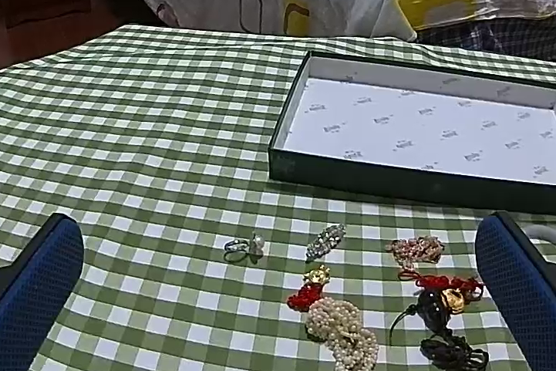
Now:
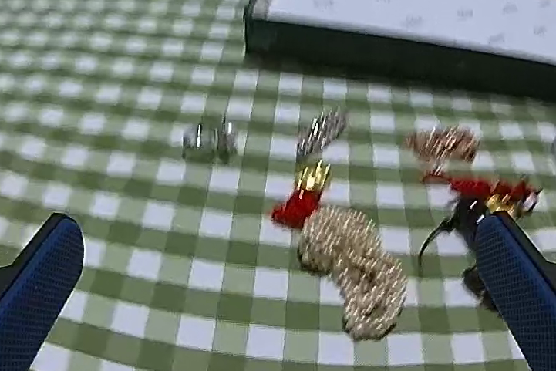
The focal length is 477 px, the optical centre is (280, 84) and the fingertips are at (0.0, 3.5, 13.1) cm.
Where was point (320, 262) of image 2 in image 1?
[319, 334]
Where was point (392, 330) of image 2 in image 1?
out of view
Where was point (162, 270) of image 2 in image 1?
[211, 338]
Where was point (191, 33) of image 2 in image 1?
[226, 156]
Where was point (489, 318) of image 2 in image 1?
out of view
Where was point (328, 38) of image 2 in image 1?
[335, 166]
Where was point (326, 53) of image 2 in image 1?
[332, 178]
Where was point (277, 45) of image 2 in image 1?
[294, 171]
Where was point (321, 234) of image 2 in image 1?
[321, 315]
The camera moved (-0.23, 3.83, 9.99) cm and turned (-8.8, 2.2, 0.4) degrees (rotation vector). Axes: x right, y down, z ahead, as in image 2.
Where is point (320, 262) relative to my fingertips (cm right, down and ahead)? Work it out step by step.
In image 1: (319, 334)
Lens distortion: too large to triangulate
Depth by eye ≈ 20.0 cm
Right of the camera ≈ 1.7 cm
Down from the camera ≈ 7.9 cm
From the fingertips = (right, down, depth) - fingertips = (1.7, 7.9, 20.0) - (0.0, 3.5, 13.1) = (1.7, 4.4, 6.9) cm
Would the fingertips close on that exact spot? no
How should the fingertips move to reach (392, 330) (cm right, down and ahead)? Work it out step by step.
In image 1: out of view, so can't triangulate
Depth by eye ≈ 17.8 cm
Right of the camera ≈ 4.7 cm
Down from the camera ≈ 10.4 cm
From the fingertips = (right, down, depth) - fingertips = (4.7, 10.4, 17.8) - (0.0, 3.5, 13.1) = (4.7, 6.9, 4.7) cm
Would the fingertips close on that exact spot? no
